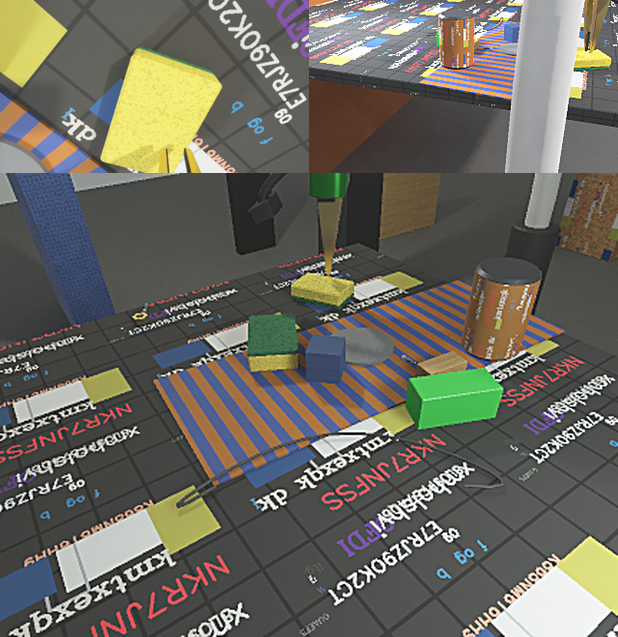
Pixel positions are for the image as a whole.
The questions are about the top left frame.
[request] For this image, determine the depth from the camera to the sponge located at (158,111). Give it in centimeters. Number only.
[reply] 11.5
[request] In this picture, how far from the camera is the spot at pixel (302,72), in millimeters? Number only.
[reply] 128
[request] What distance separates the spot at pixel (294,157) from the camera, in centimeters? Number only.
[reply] 16.2
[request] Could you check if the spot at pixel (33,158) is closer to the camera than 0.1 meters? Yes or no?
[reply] no
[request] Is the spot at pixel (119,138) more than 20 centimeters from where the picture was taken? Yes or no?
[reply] no
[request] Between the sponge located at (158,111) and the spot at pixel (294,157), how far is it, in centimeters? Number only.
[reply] 13.8
